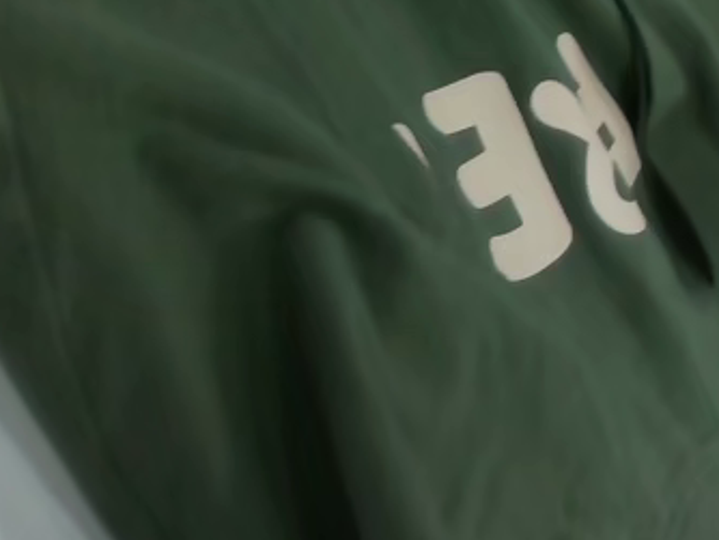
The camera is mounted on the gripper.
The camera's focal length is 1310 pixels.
viewer distance to the shirt at (347, 302) = 24.2 cm
straight-line distance pixel (289, 285) to the shirt at (347, 302) = 1.1 cm
pixel (52, 199)–pixel (7, 244) distance = 1.0 cm
distant one of pixel (491, 384), pixel (519, 177) = pixel (519, 177)
pixel (698, 439) camera depth = 36.7 cm
